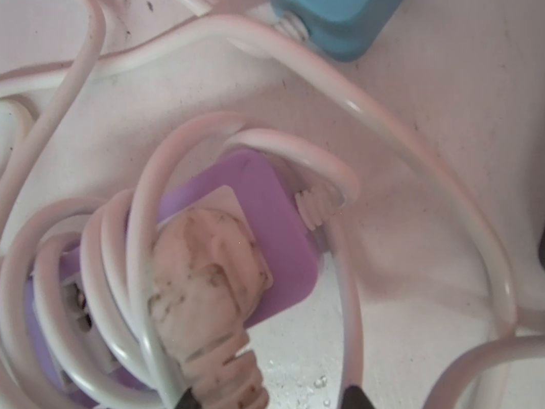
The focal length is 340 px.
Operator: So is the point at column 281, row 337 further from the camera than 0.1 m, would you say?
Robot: Yes
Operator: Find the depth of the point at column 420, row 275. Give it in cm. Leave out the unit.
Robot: 13.6
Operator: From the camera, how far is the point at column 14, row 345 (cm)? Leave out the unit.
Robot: 10.6
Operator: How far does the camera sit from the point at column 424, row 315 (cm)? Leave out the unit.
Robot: 13.6
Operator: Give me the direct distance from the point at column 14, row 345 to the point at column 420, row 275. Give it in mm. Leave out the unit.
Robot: 144
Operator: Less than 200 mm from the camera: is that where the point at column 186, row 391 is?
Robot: Yes
